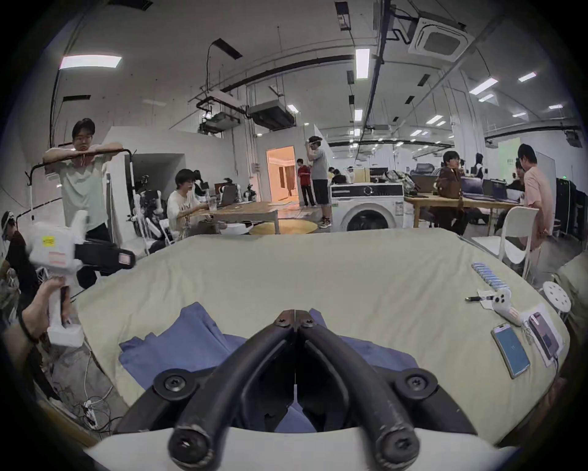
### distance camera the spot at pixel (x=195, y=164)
448.1 centimetres

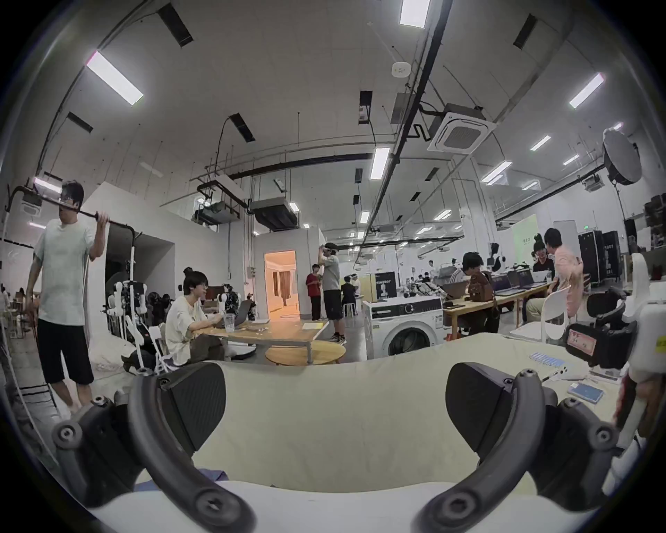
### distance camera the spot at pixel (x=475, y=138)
239.3 centimetres

